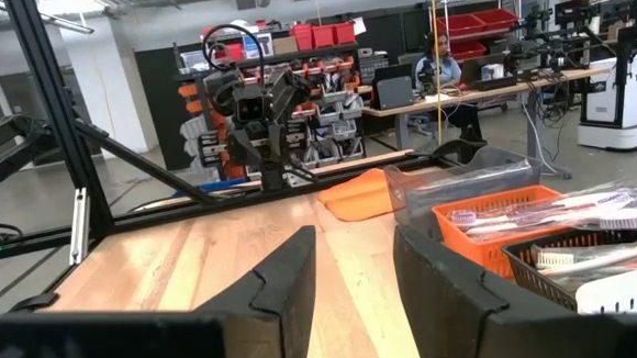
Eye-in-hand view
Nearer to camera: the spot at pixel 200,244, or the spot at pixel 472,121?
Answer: the spot at pixel 200,244
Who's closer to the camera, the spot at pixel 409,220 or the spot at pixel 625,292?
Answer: the spot at pixel 625,292
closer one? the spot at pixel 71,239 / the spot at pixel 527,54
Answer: the spot at pixel 71,239
